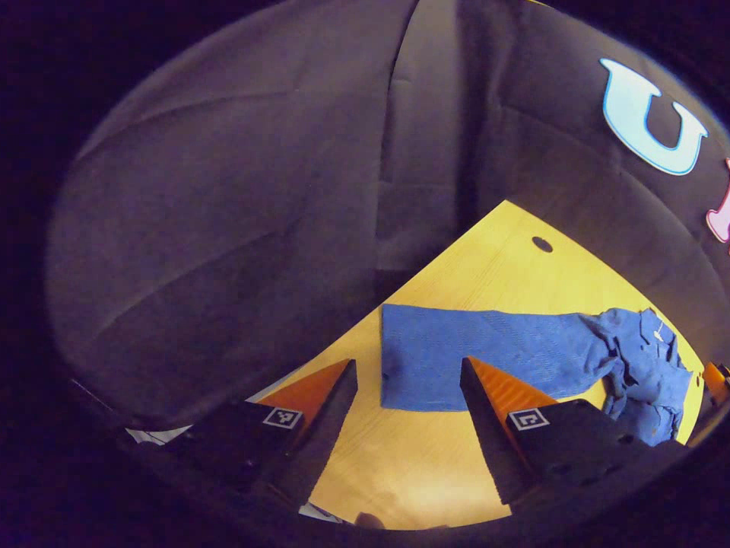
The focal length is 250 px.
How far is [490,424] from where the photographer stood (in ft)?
0.252

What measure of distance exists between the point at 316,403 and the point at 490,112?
2.064ft

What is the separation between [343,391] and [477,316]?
234 mm

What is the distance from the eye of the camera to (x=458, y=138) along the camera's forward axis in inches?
18.32

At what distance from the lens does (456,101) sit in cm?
38.7

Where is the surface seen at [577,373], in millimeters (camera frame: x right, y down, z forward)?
(283, 157, 210)

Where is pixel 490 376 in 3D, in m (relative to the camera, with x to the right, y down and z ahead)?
(0.067, 0.065, 0.110)

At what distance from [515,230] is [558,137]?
27.5 centimetres

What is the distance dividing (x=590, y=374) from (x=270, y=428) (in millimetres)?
387

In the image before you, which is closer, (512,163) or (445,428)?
(445,428)

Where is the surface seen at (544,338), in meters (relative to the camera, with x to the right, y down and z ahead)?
(0.247, 0.103, 0.260)

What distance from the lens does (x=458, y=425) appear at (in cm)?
19.7

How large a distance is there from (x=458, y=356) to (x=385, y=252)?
1.588 ft

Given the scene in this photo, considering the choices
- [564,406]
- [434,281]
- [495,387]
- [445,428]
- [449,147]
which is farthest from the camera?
[449,147]

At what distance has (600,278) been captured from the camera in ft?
1.182

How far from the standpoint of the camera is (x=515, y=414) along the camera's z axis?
67 mm

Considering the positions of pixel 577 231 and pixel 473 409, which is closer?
pixel 473 409

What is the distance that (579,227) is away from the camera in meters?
0.406

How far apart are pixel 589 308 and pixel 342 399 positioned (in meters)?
0.464

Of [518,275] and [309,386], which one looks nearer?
[309,386]

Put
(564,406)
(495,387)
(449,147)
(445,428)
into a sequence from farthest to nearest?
(449,147) → (445,428) → (495,387) → (564,406)

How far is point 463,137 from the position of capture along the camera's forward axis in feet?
1.518

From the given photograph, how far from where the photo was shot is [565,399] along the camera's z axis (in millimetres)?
188
